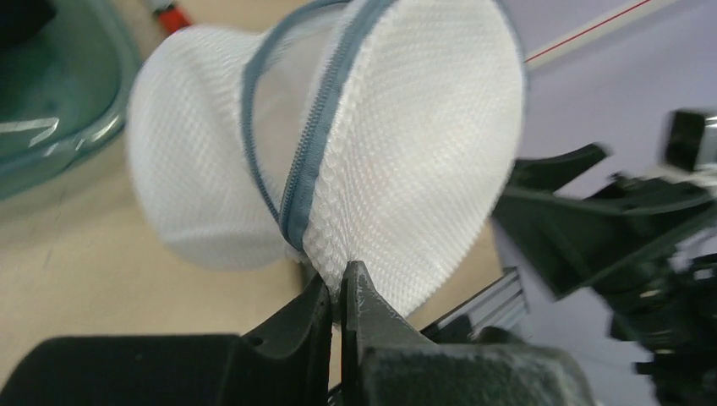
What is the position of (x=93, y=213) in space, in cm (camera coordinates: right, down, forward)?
(-23.8, 0.6, 31.7)

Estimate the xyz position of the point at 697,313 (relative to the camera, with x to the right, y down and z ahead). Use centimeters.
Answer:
(23.3, 7.4, 25.1)

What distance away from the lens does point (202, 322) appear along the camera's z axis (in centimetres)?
35.9

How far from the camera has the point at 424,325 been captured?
553 mm

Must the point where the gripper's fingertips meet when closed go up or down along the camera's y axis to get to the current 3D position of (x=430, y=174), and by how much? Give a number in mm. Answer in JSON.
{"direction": "up", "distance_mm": 39}

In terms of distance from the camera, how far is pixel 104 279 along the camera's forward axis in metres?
0.314

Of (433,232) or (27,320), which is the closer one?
(433,232)

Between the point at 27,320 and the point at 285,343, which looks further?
the point at 27,320

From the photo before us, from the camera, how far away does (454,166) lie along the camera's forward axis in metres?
0.173

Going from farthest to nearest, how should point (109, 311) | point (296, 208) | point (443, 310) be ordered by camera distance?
point (443, 310) → point (109, 311) → point (296, 208)

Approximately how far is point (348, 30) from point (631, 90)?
0.604 m

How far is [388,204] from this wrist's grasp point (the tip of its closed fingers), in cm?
3.2

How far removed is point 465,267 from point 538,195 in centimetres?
44.8

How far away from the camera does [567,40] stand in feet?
1.911

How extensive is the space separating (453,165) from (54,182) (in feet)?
1.085

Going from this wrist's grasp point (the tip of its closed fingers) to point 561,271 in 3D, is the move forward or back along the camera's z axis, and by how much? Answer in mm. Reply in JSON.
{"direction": "forward", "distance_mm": 68}

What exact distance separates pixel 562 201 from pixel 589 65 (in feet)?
1.615

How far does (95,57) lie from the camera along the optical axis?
337 mm

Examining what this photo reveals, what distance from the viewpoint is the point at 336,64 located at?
10.9 cm

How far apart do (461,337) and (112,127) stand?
546mm

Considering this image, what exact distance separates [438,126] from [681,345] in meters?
0.259

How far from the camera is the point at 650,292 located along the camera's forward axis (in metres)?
0.248

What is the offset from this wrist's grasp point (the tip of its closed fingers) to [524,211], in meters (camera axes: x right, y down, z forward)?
(0.103, -0.022, 0.067)

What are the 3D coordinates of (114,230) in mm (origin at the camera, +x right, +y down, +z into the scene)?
(-225, 21, 324)

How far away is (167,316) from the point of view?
0.341 m

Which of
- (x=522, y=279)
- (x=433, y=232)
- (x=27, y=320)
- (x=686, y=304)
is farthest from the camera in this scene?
(x=522, y=279)

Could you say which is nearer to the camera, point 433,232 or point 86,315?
point 433,232
